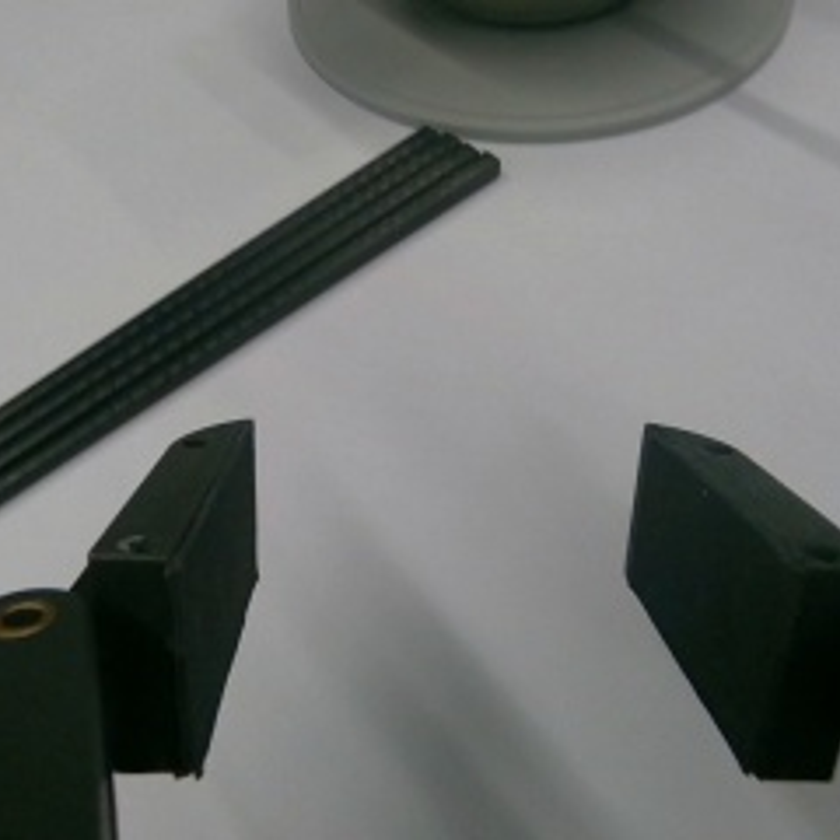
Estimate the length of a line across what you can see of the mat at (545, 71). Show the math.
Real span ≈ 12.6 cm
Edges: (316, 71), (754, 71)
Span in pixels = 754 − 316 = 438 px
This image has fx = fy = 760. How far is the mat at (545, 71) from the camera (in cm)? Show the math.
Distance = focal length × real span / span in pixels = 760 × 12.6 / 438 = 21.9 cm
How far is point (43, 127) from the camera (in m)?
0.23
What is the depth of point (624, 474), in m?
0.16
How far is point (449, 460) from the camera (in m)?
0.16
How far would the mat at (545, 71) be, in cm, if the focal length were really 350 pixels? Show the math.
Distance = focal length × real span / span in pixels = 350 × 12.6 / 438 = 10.1 cm
